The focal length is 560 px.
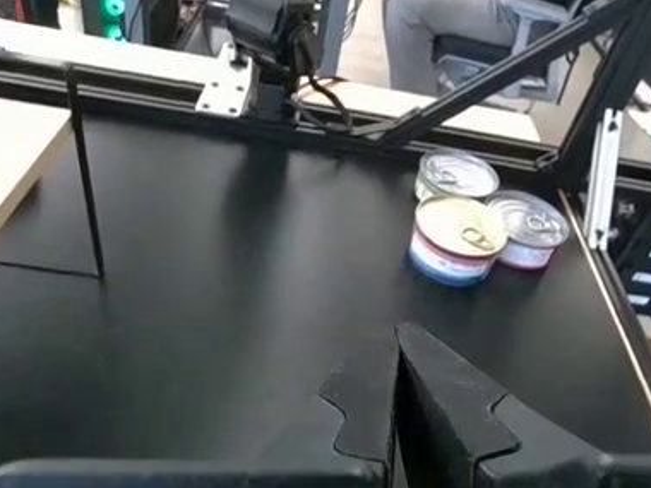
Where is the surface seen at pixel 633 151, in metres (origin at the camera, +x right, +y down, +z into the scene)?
(1.631, -0.490, 2.873)

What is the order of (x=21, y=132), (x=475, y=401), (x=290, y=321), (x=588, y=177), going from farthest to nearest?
1. (x=588, y=177)
2. (x=290, y=321)
3. (x=21, y=132)
4. (x=475, y=401)

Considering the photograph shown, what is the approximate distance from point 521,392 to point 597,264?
20.9 cm

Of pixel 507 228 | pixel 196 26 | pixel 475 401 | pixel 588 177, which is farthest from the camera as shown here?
pixel 196 26

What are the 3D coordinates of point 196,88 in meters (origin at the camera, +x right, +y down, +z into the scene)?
(-0.156, -0.189, 0.682)

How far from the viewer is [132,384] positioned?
387mm

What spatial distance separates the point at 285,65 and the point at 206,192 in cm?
15.4

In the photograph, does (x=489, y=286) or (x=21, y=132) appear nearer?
(x=21, y=132)

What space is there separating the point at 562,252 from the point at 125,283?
16.78 inches

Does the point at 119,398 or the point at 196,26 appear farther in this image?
the point at 196,26

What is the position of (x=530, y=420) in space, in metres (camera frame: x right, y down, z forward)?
(0.025, 0.021, 0.066)

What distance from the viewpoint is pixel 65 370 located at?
1.275 feet

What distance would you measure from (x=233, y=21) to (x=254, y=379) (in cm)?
36.3

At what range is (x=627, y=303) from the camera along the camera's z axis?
522mm

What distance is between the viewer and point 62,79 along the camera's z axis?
2.128ft

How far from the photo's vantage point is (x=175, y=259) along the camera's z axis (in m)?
0.482

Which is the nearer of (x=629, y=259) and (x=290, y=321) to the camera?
(x=290, y=321)

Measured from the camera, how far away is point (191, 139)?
62.3 centimetres

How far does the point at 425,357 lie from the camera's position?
8.6 cm

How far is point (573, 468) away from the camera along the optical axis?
0.135 ft

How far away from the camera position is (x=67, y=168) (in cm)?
55.3

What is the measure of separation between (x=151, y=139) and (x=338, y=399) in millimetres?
588

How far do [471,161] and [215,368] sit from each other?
37.3 cm
